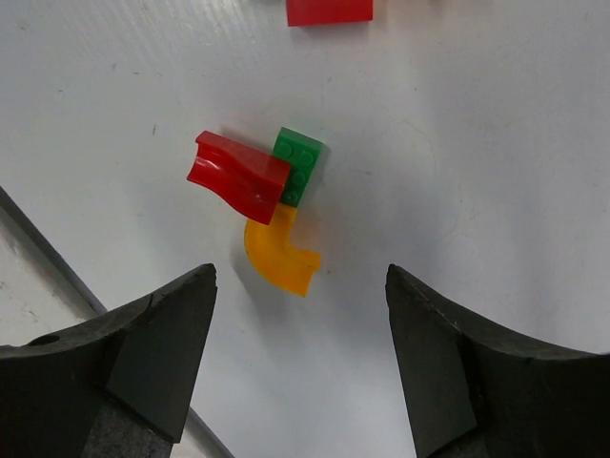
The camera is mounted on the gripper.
- From the camera's view, is my hand to the right of the curved red brick at pixel 238,176?
= Yes.
- do the fingertips undershoot the curved red brick at pixel 238,176 when the gripper goes 0.02m forward?
= No.
- Is the small dark green brick at pixel 301,162 within reach for the gripper fingertips if they can only go 0.03m in a straight line?
= No.
